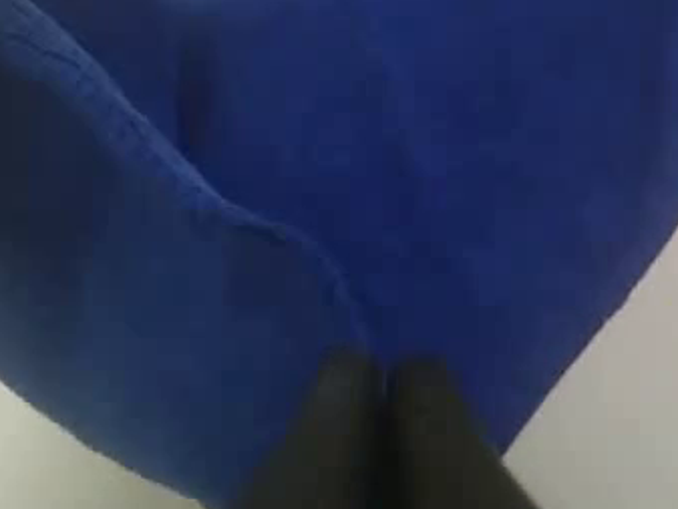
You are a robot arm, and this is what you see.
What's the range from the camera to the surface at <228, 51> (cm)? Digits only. 45.5
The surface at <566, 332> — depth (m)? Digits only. 0.404
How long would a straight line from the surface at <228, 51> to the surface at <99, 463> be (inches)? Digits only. 7.4
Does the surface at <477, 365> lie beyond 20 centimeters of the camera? Yes.
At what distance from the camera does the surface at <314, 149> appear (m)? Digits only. 0.437
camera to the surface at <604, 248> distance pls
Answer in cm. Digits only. 41.4
